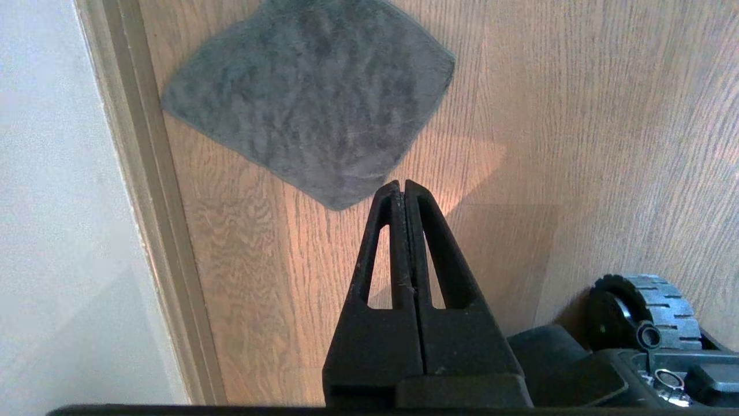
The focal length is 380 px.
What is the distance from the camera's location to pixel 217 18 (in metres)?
0.400

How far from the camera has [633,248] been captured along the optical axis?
516mm

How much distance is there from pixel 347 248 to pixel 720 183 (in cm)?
48.7

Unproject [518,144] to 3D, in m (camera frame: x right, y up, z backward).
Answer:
(0.183, 0.087, -0.459)

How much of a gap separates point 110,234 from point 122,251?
27mm

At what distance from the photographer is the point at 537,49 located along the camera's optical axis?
41.4cm

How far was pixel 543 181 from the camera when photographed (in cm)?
47.9

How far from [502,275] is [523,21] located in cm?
32.7

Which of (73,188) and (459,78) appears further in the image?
(459,78)

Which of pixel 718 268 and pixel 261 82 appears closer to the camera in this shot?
pixel 261 82

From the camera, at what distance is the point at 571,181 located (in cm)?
47.8

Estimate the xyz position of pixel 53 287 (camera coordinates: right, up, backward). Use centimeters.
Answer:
(-27.0, -6.2, -32.0)

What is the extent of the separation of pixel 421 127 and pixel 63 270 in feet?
1.261

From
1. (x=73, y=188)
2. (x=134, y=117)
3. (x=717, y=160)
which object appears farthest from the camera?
(x=717, y=160)

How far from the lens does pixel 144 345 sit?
17.76 inches

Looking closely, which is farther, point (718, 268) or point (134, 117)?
point (718, 268)

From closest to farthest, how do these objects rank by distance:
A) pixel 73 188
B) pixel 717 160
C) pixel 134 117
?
pixel 73 188, pixel 134 117, pixel 717 160

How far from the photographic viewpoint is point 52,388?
0.327 metres

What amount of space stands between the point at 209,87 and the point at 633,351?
532mm

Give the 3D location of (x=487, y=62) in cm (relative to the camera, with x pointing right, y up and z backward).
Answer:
(13.3, 17.1, -42.1)

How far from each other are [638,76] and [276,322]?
0.573 m

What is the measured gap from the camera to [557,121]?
447 mm

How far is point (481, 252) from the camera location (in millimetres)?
523
